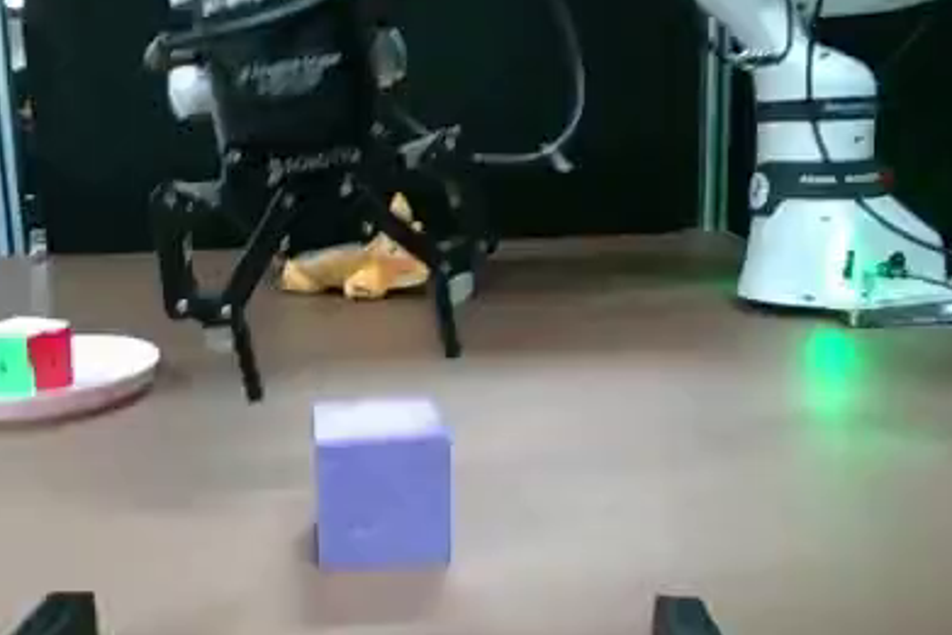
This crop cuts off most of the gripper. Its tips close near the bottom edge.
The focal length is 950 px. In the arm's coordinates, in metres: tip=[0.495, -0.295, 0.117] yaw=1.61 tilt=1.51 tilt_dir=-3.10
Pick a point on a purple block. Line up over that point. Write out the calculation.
Purple block: at (381, 480)
Going straight down, the gripper lands: below the image
Error right in the image ~ -0.021 m
Error up in the image ~ 0.249 m
Image right, in the arm's axes = (cos(yaw), sin(yaw)) = (cos(1.61), sin(1.61)) = (-0.039, 0.999)
Image up, in the arm's axes = (-sin(yaw), cos(yaw)) = (-0.999, -0.039)
Move = error right * image right + error up * image up = -0.021 * (-0.039, 0.999) + 0.249 * (-0.999, -0.039) = (-0.248, -0.031) m
New position = tip + move = (0.495, -0.295) + (-0.248, -0.031) = (0.247, -0.326) m
Distance to move = sqrt((-0.248)**2 + (-0.031)**2) = 0.250 m
Lined up before moving (within 0.02 m)? 0.250 >= 0.02, so no
